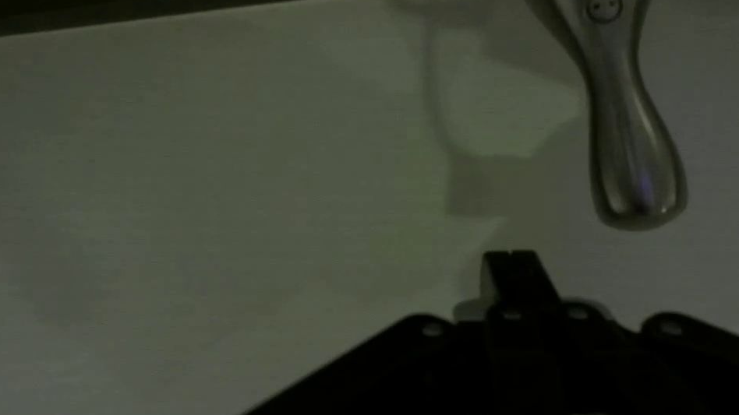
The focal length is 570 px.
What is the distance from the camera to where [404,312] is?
33.1 centimetres

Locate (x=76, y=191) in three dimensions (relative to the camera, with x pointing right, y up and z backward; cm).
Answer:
(-17.9, 0.9, -36.6)

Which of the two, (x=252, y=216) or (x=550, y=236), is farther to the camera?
(x=252, y=216)

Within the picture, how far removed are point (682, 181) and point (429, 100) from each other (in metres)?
0.179

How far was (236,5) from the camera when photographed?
1.133ft

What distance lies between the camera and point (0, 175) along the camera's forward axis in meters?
0.379

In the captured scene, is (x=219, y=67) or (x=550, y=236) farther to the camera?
(x=219, y=67)

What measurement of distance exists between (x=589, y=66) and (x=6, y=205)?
0.357 m

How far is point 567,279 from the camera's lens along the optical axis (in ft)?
1.014

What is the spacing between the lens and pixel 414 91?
1.069 ft

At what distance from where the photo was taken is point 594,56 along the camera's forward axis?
18.1 cm

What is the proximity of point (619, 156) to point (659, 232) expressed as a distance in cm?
15.8

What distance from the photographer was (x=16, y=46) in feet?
1.260

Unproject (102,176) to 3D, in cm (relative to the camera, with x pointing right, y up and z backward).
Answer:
(-16.2, 1.9, -36.4)

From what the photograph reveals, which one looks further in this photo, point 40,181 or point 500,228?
point 40,181

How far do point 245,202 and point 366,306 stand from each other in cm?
9.5

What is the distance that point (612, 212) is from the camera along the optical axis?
0.167 metres
